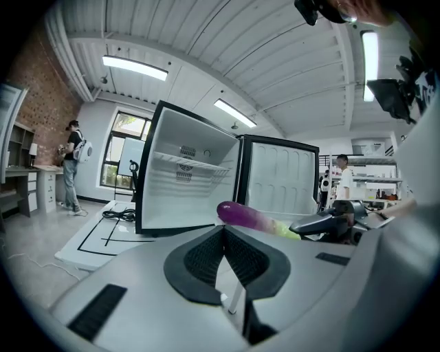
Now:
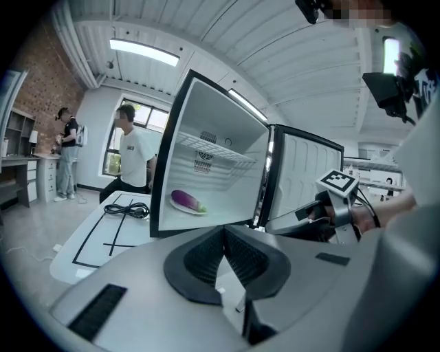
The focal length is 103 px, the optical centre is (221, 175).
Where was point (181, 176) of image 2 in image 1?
[164, 186]
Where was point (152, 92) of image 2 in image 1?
[145, 105]
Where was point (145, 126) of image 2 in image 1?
[140, 137]
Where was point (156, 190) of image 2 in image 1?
[138, 198]
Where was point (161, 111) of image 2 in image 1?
hidden
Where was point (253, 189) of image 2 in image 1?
[228, 194]
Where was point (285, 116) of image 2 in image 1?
[274, 121]
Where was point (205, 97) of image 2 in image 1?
[176, 120]
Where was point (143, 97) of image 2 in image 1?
[137, 110]
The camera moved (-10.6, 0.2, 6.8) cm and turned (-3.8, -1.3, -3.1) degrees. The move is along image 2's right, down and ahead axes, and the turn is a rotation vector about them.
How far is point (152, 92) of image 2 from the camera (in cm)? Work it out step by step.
In image 1: (145, 105)
Lens distortion: too large to triangulate
Depth by eye: about 208.5 cm
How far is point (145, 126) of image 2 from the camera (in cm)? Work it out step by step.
In image 1: (140, 137)
Lens distortion: too large to triangulate
Depth by eye: about 253.0 cm
